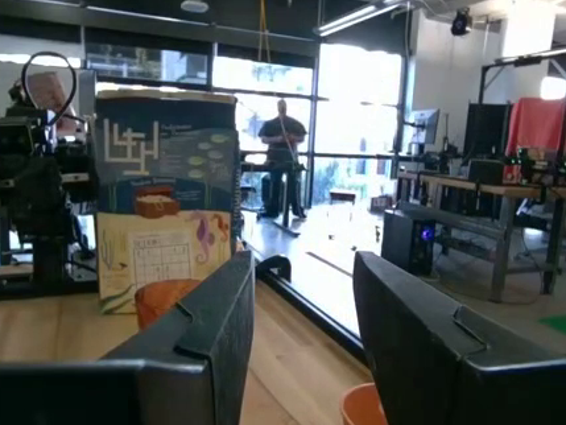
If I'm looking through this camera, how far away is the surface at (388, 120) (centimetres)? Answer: Close to 462.4 cm.
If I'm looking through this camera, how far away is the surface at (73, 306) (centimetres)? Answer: Close to 63.7 cm.
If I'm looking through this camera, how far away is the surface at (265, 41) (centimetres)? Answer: Close to 421.7 cm.
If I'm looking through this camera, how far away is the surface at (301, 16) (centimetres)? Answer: Close to 433.6 cm.
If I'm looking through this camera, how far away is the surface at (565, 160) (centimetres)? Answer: Close to 194.3 cm.
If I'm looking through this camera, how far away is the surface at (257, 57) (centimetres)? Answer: Close to 421.3 cm.
